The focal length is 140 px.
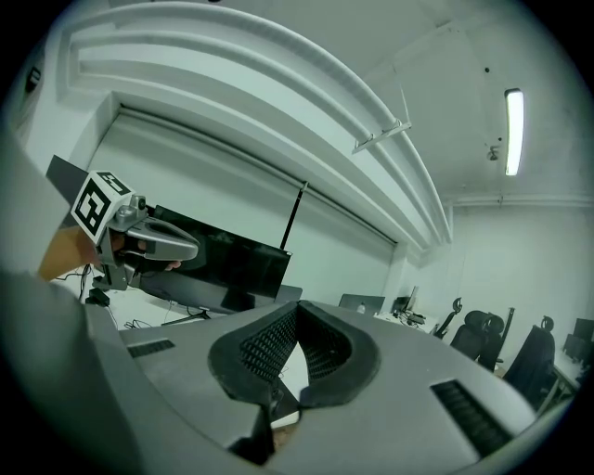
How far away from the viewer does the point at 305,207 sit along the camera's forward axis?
3.999ft

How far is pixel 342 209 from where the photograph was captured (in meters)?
1.371

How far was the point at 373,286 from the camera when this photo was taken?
1.729 meters

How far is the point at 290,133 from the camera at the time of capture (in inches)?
34.83

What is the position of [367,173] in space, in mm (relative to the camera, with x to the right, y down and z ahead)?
(613, -542, 1107)

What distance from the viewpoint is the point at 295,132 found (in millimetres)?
872

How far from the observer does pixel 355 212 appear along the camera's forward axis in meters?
1.438

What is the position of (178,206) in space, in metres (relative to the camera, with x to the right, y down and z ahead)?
(-0.805, -0.192, 0.782)

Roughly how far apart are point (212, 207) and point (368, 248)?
1.686m

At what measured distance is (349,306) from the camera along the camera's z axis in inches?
43.00

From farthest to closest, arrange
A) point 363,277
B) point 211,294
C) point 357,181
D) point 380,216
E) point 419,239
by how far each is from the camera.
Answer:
point 419,239 > point 363,277 > point 380,216 > point 357,181 > point 211,294

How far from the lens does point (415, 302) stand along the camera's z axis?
1.943 m

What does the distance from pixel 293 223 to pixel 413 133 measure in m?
2.223

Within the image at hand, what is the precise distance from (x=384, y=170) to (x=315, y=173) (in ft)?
2.734

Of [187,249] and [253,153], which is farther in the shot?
[253,153]

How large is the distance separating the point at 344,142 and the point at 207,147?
3.470ft

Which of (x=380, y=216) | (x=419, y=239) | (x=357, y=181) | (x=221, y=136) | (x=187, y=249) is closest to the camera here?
(x=187, y=249)

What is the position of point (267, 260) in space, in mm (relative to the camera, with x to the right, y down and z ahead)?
(-134, 116, 627)

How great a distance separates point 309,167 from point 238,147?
55.0 centimetres

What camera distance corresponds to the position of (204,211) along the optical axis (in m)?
0.866

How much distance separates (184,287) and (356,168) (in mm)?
1369

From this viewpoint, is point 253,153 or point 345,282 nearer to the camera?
point 253,153

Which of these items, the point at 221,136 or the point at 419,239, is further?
the point at 419,239
